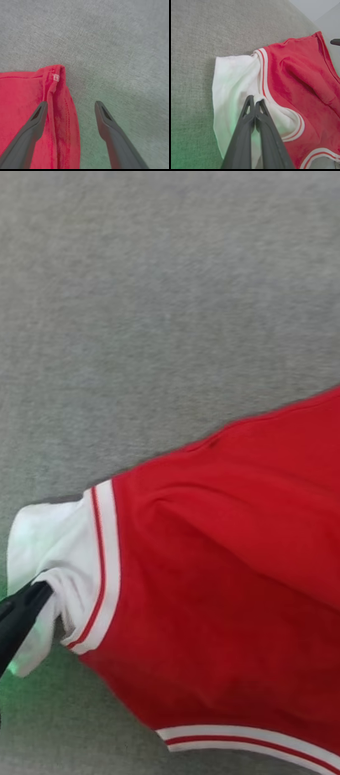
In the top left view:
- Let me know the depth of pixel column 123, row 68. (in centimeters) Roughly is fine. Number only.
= 15
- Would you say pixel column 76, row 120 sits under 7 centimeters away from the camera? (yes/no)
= No.
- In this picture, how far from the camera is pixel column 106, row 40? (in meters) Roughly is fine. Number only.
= 0.15
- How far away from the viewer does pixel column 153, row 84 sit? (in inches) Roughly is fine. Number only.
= 6
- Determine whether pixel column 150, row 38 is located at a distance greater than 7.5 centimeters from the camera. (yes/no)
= Yes.
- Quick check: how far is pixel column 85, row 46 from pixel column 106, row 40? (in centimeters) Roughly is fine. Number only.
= 3
